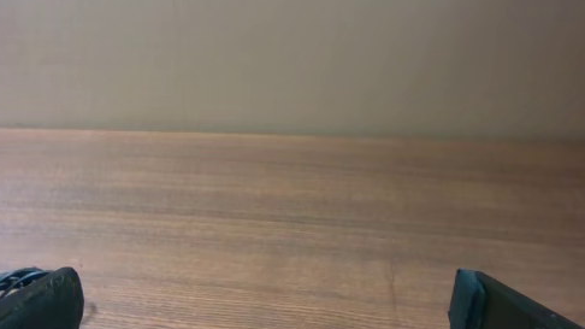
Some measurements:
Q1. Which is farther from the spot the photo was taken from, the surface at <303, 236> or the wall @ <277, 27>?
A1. The wall @ <277, 27>.

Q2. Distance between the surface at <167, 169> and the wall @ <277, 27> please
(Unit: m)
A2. 0.257 meters.

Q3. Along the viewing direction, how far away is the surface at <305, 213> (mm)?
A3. 440 millimeters.

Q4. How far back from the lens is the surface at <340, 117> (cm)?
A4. 62.3 centimeters.

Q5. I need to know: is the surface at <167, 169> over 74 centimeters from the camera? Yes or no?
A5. No.

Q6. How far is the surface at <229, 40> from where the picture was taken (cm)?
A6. 57.4 centimeters.

